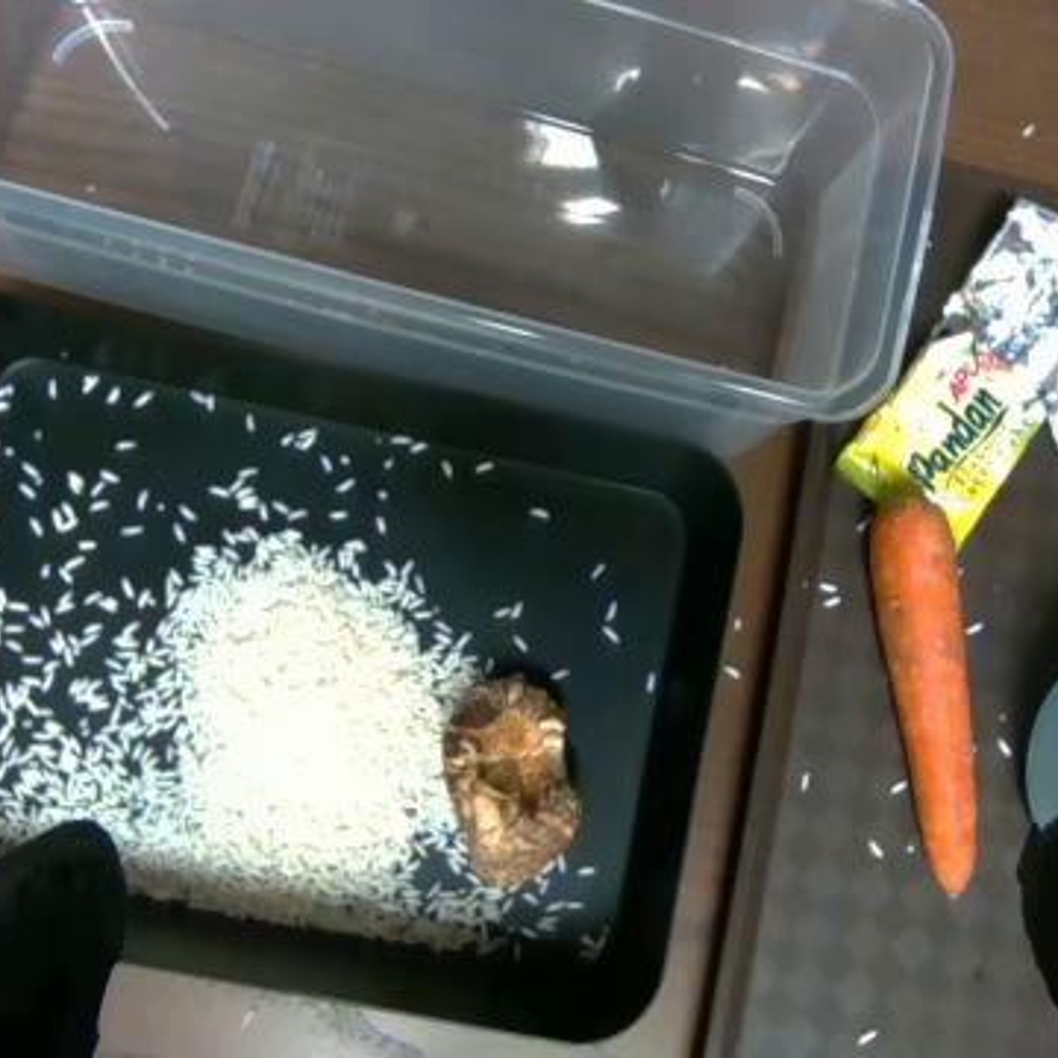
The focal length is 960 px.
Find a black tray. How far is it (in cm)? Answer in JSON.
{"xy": [639, 498], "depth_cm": 34.3}
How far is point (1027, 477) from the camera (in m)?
0.36
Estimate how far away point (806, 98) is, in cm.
31.7
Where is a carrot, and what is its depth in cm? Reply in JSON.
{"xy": [912, 545], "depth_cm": 32.2}
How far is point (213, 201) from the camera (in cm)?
34.5
